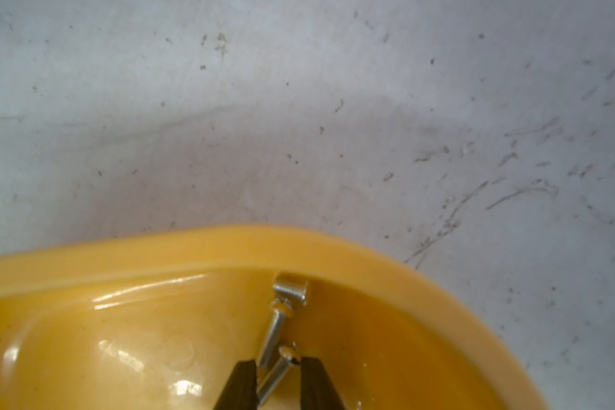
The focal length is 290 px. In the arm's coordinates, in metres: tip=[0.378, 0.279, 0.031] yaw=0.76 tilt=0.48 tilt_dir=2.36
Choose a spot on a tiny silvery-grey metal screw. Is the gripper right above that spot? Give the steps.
Tiny silvery-grey metal screw: at (290, 357)
Spot straight below the gripper: (277, 366)
Offset right in the image ≈ 0.004 m
Offset up in the image ≈ 0.003 m
Image right, in the arm's axes = (cos(yaw), sin(yaw)) = (cos(0.76), sin(0.76)) = (0.725, 0.689)
Image up, in the arm's axes = (-sin(yaw), cos(yaw)) = (-0.689, 0.725)
Move = offset right × image right + offset up × image up = 0.004 × (0.725, 0.689) + 0.003 × (-0.689, 0.725) = (0.001, 0.005) m
Goal = tip + move = (0.378, 0.279) + (0.001, 0.005) = (0.379, 0.284) m
Distance to move = √(0.001² + 0.005²) = 0.005 m
Lined up (within 0.02 m)? 0.005 < 0.02, so yes
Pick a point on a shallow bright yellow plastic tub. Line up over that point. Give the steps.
Shallow bright yellow plastic tub: at (52, 360)
Spot straight below the gripper: (277, 366)
Offset right in the image ≈ -0.085 m
Offset up in the image ≈ -0.001 m
Image right, in the arm's axes = (cos(yaw), sin(yaw)) = (cos(0.76), sin(0.76)) = (0.725, 0.689)
Image up, in the arm's axes = (-sin(yaw), cos(yaw)) = (-0.689, 0.725)
Move = offset right × image right + offset up × image up = -0.085 × (0.725, 0.689) + (-0.001) × (-0.689, 0.725) = (-0.061, -0.059) m
Goal = tip + move = (0.378, 0.279) + (-0.061, -0.059) = (0.317, 0.220) m
Distance to move = √((-0.061)² + (-0.059)²) = 0.085 m
Lined up to begin with (within 0.02 m)? 0.085 ≥ 0.02, so no
